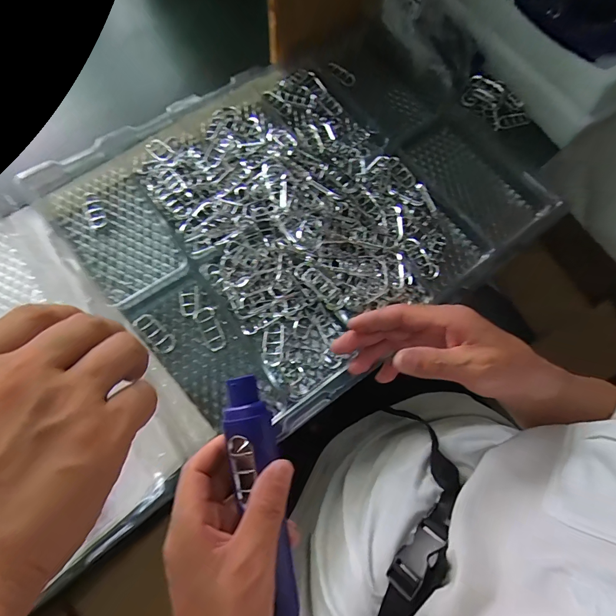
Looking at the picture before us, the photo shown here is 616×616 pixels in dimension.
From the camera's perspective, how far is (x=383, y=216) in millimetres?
432

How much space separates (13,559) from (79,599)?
45.3cm

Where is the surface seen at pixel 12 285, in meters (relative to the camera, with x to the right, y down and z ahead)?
(-0.343, -0.026, 0.394)

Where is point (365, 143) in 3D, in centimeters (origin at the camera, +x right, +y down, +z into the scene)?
(8.0, -23.0, 47.3)

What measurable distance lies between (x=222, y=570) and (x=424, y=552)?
0.597 feet

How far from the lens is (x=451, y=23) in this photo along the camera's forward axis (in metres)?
0.503

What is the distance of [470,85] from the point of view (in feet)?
1.617

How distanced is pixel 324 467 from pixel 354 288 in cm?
28.7

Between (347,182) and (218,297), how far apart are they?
0.706 ft

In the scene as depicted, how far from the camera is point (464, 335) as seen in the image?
0.890 feet

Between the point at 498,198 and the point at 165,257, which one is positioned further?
the point at 498,198

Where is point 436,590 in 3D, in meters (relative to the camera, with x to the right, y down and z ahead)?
(0.097, 0.213, 0.259)

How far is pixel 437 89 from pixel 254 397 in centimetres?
49.7

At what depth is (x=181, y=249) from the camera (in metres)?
0.419

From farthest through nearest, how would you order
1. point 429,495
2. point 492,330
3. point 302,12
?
point 302,12 → point 429,495 → point 492,330

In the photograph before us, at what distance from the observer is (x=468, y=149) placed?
0.472 metres

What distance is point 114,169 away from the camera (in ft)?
1.479

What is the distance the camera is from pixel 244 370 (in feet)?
1.260

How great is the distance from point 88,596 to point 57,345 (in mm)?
465

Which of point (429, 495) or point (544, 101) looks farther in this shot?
point (544, 101)

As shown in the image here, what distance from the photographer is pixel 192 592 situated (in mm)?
204

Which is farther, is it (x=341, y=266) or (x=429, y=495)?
(x=341, y=266)

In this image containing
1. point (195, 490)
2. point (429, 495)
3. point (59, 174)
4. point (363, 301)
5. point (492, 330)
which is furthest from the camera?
point (59, 174)
